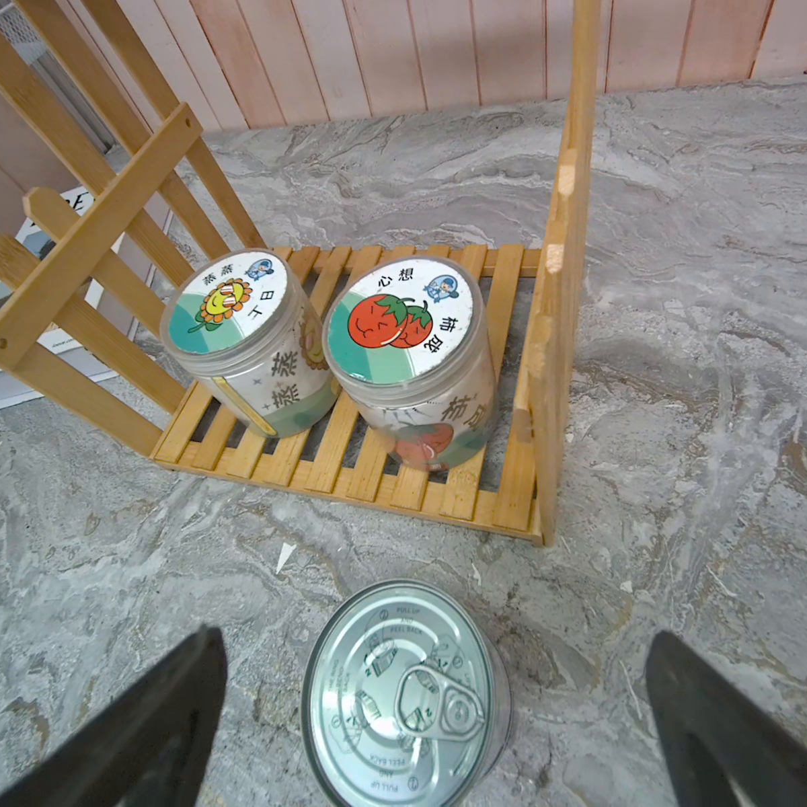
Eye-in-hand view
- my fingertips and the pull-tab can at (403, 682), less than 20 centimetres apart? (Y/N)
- Y
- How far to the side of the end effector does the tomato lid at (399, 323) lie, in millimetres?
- Estimate: 19 millimetres left.
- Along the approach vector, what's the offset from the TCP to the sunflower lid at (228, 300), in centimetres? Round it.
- Roughly 20 centimetres.
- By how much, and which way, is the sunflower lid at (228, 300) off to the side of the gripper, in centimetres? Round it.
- It comes to 12 centimetres left.
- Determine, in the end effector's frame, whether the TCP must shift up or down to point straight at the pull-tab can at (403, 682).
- Move the gripper down.
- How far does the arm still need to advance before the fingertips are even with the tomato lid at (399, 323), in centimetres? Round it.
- Approximately 15 centimetres.
